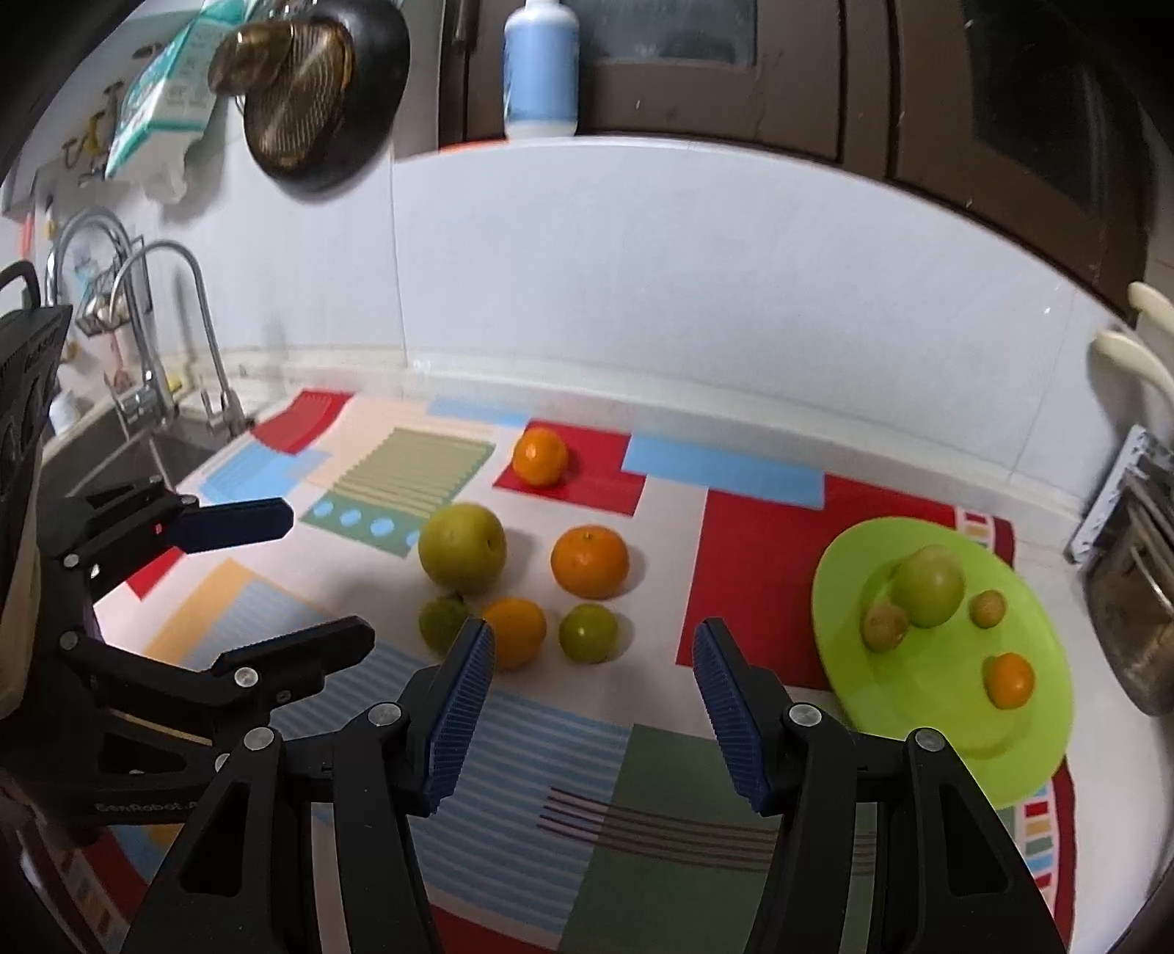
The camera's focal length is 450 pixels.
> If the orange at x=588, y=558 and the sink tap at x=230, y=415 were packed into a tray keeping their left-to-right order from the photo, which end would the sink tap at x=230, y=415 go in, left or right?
Left
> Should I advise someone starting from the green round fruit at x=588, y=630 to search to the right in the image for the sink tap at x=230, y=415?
No
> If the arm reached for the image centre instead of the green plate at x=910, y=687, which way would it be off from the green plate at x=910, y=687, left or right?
Left
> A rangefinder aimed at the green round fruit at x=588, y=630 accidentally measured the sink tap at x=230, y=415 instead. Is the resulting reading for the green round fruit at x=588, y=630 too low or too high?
Too high
